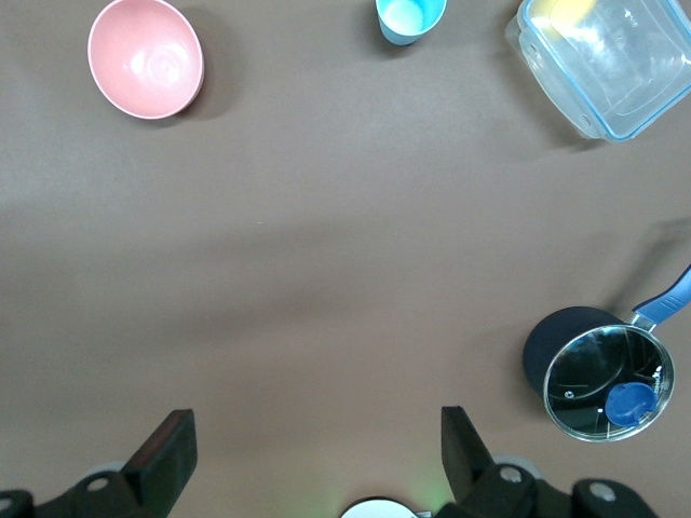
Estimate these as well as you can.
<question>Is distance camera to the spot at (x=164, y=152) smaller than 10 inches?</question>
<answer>nope</answer>
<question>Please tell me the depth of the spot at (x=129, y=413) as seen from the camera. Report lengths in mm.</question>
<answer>660 millimetres</answer>
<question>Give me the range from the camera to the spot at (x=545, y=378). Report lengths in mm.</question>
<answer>556 millimetres</answer>
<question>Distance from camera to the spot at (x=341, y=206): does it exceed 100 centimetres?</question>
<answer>nope</answer>
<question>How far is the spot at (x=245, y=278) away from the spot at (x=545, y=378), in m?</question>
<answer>0.436 metres</answer>
